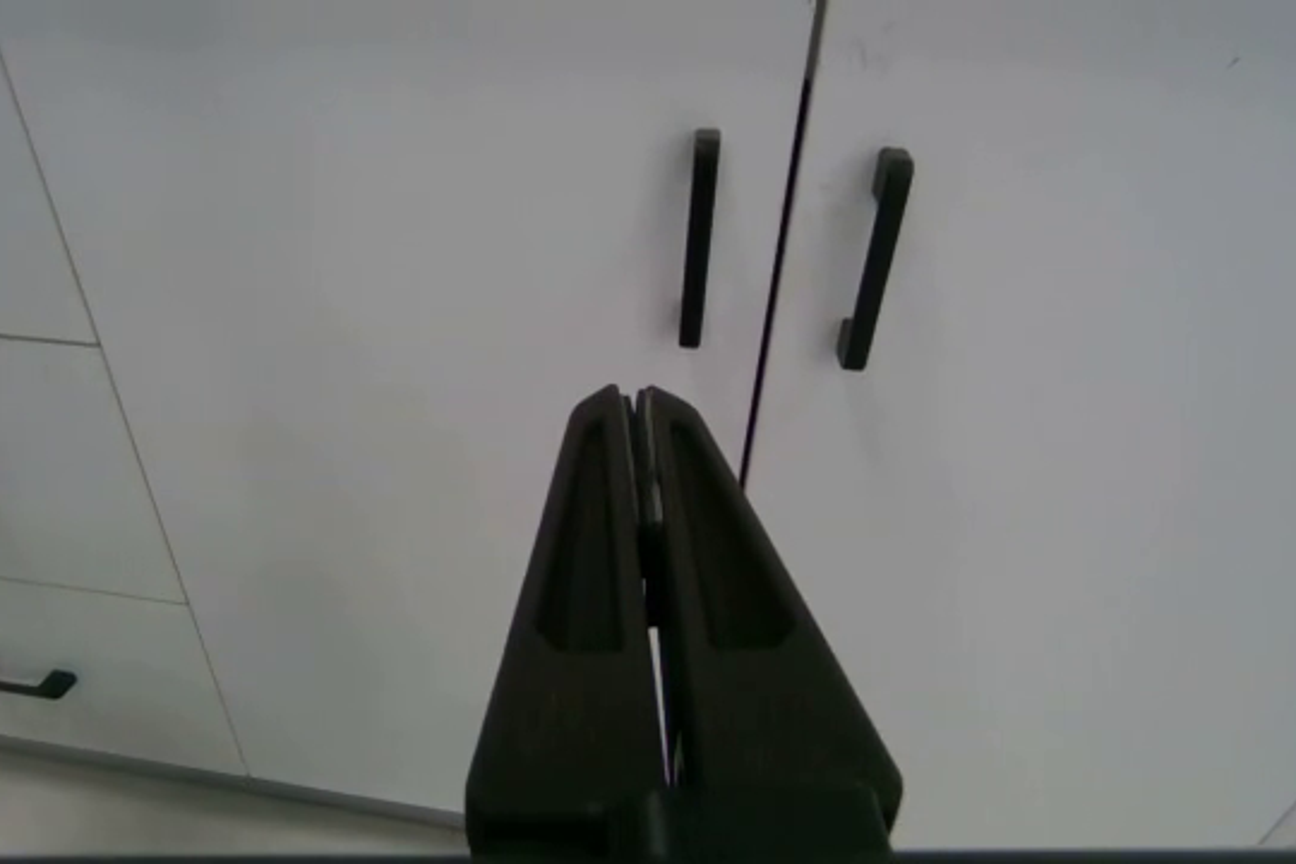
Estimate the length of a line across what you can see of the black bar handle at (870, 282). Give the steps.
Physical size ≈ 11.3 cm
Edge pixels: (852, 367), (899, 149)
Size in the image = √((899 − 852)² + (367 − 149)²) = 223 px
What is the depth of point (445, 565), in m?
0.55
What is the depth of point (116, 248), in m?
0.45
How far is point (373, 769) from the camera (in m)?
0.70
